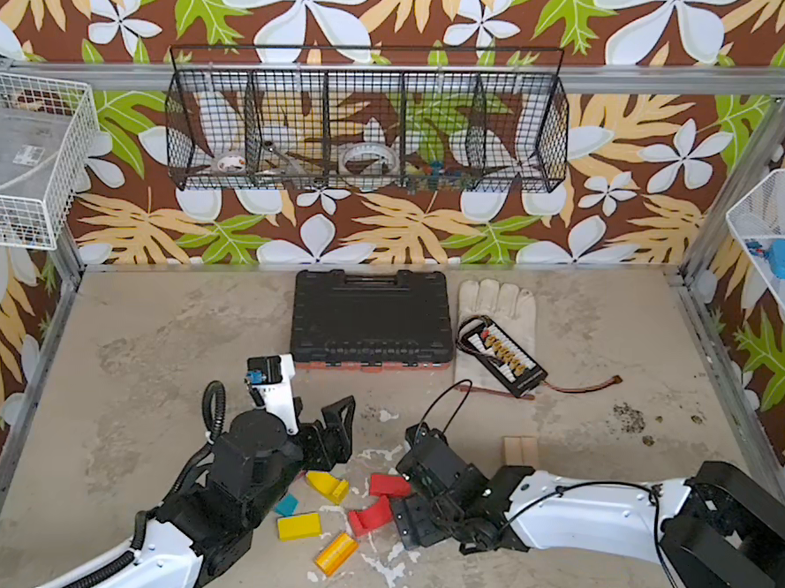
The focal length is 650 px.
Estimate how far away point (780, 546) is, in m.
0.485
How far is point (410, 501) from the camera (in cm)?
82.5
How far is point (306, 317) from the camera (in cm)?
110.3
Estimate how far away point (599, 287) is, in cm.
121.9
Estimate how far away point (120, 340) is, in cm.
112.0
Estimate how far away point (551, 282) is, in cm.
121.4
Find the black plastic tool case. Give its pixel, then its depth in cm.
(402, 318), 109.7 cm
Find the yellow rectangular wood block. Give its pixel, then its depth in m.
(308, 525), 0.908 m
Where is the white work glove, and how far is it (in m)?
(513, 310), 1.149 m
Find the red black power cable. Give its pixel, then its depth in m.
(616, 378), 1.071 m
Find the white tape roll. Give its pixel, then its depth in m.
(355, 156), 1.003 m
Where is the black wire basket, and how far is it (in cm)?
(273, 118), 99.2 cm
